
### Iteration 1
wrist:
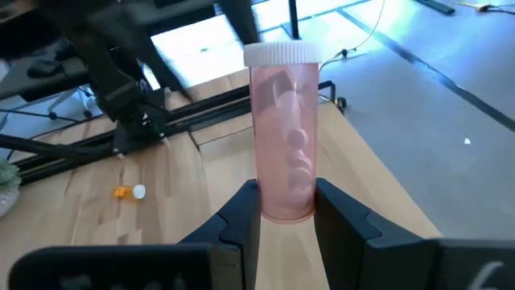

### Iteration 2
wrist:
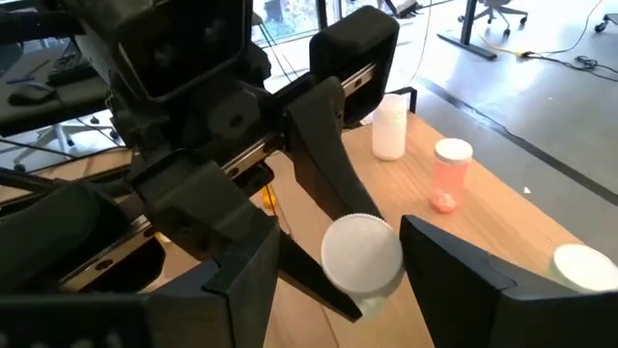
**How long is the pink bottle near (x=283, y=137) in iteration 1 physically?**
6.4 centimetres

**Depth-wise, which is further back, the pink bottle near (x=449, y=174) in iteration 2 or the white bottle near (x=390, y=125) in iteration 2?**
The white bottle

